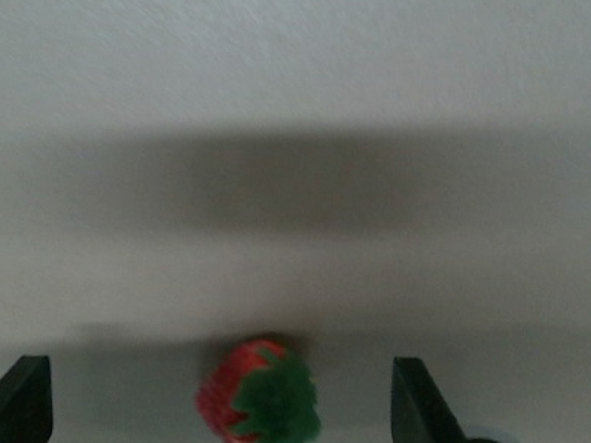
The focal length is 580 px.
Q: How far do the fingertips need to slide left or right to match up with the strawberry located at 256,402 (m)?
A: Right by 0.010m
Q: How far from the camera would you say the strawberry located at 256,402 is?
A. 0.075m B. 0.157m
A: B
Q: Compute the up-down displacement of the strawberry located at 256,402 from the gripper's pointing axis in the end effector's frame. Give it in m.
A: Down by 0.006m
